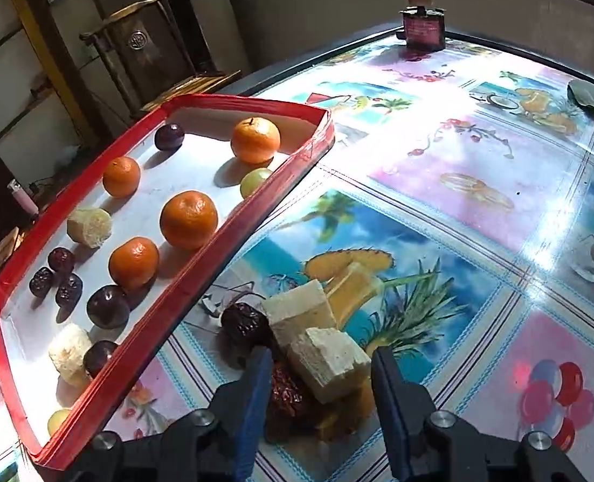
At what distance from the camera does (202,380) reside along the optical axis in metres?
0.150

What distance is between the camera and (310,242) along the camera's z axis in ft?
0.629

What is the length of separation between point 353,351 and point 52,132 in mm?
2124

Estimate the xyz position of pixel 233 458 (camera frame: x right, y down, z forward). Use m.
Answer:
(-0.016, 0.050, 0.064)

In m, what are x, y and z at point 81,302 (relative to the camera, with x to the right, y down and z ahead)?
(-0.158, 0.041, 0.203)

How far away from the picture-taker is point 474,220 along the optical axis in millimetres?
173

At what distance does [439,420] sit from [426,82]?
337 millimetres

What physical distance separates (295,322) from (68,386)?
161 millimetres

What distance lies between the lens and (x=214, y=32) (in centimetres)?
151.8

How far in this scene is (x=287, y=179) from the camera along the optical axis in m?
0.212

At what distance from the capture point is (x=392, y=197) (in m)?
0.201

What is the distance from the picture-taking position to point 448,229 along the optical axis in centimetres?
17.3

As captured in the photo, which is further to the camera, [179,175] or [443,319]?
[179,175]

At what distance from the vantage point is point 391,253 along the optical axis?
0.564 feet

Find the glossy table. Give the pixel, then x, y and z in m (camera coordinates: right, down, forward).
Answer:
(511, 220), at (0.126, -0.015, 0.166)

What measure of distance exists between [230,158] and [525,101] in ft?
0.954

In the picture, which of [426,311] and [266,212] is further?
[266,212]

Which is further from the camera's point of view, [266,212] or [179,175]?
[179,175]
